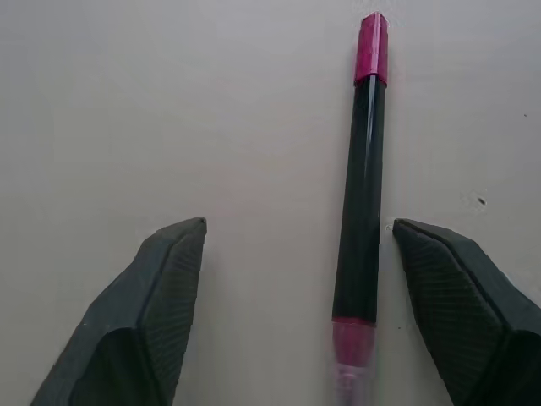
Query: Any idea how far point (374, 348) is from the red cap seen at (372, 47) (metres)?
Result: 0.098 m
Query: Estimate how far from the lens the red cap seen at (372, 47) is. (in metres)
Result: 0.115 m
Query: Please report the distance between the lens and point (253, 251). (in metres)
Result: 0.105 m
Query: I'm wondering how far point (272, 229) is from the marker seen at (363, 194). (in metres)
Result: 0.031 m
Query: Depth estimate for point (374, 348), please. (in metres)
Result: 0.093 m
